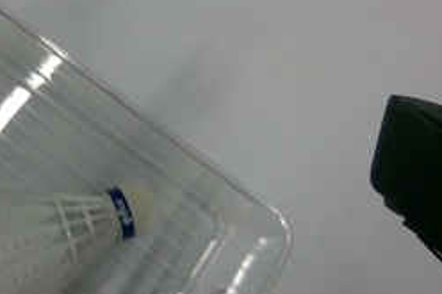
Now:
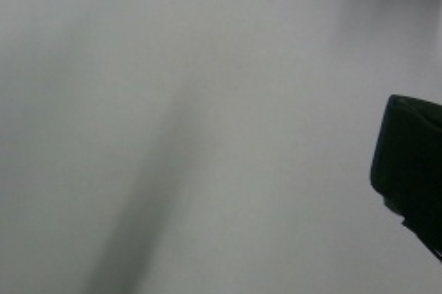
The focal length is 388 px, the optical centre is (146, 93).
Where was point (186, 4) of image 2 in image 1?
out of view
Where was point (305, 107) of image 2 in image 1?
out of view
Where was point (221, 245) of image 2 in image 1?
[383, 97]
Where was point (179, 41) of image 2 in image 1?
out of view
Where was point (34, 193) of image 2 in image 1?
[242, 29]
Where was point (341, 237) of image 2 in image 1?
out of view
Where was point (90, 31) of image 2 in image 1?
out of view
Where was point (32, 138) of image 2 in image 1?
out of view
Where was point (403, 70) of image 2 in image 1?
out of view
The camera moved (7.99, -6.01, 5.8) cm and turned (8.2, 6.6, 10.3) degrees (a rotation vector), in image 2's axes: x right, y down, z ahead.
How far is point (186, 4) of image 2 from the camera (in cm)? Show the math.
Match in image 1: out of view, so can't triangulate
Depth ≈ 24.2 cm
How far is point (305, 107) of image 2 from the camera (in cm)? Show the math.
Match in image 1: out of view, so can't triangulate
Depth ≈ 22.3 cm
